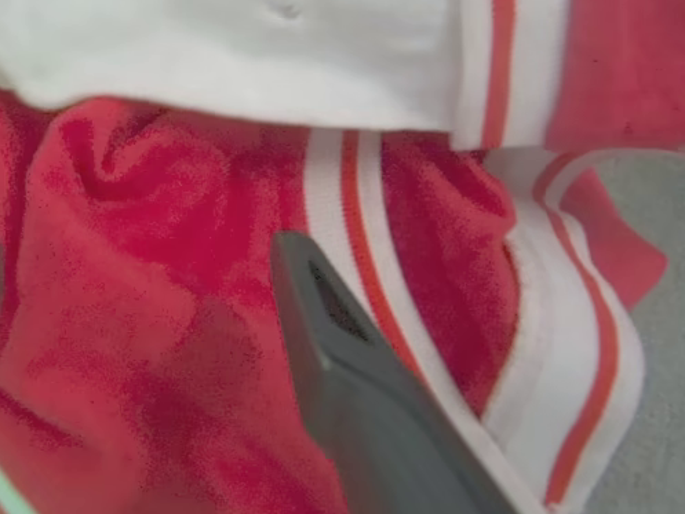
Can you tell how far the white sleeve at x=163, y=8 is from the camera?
about 124 millimetres
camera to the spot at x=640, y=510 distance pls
about 191 millimetres
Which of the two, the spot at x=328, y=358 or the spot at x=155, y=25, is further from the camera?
the spot at x=155, y=25
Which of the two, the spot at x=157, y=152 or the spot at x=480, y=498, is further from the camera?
the spot at x=157, y=152
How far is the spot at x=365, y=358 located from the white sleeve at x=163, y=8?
about 81 millimetres
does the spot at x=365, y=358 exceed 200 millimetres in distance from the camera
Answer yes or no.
no
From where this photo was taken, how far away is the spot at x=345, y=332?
about 86 millimetres
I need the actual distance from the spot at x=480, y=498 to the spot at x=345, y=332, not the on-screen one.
about 22 millimetres
